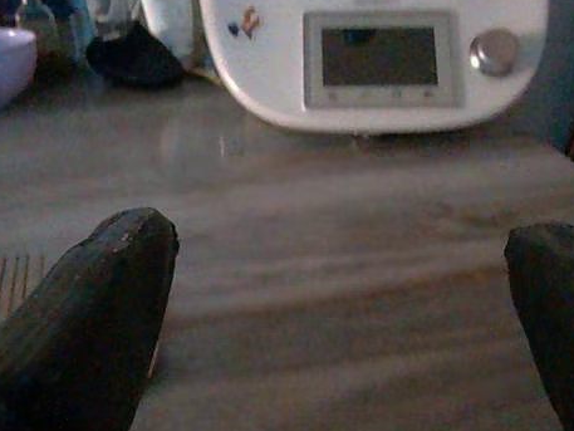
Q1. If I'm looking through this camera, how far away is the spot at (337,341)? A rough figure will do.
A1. 23 centimetres

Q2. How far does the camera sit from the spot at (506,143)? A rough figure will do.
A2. 41 centimetres

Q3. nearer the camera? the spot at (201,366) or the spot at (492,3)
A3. The spot at (201,366)

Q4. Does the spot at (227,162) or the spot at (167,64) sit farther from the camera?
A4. The spot at (167,64)

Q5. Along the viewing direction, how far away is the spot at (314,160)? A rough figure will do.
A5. 39 centimetres

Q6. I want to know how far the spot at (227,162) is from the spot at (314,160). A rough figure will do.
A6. 7 centimetres

